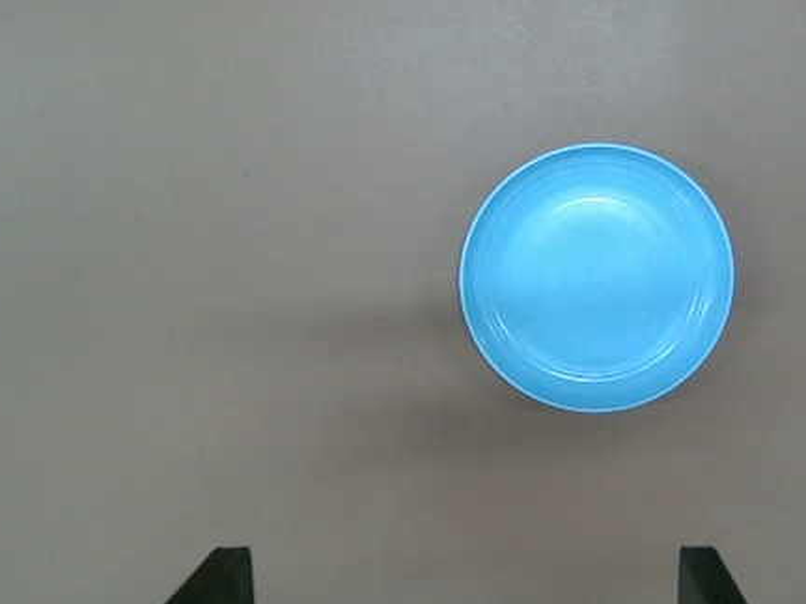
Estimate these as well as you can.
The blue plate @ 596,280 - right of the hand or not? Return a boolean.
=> True
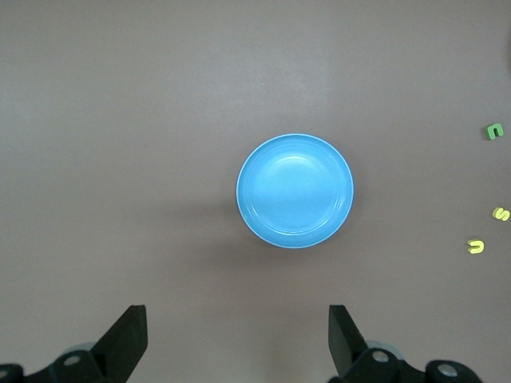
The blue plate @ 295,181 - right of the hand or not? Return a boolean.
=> True
